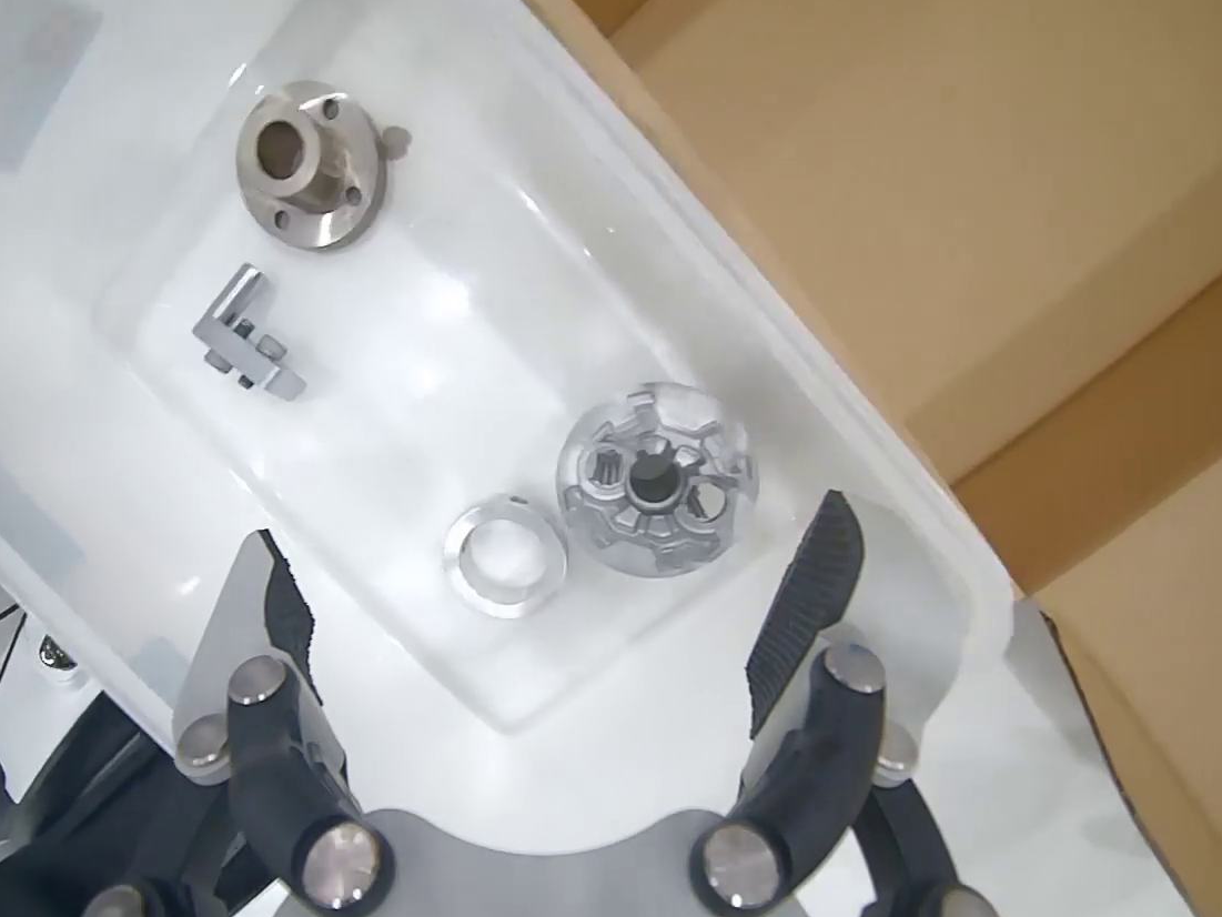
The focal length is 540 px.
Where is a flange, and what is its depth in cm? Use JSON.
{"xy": [309, 165], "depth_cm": 18.2}
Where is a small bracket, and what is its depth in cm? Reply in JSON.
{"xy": [245, 334], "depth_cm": 21.3}
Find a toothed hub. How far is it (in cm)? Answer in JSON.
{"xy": [660, 495], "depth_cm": 16.8}
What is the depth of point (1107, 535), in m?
0.129
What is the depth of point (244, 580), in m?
0.096
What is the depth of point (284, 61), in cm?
18.8
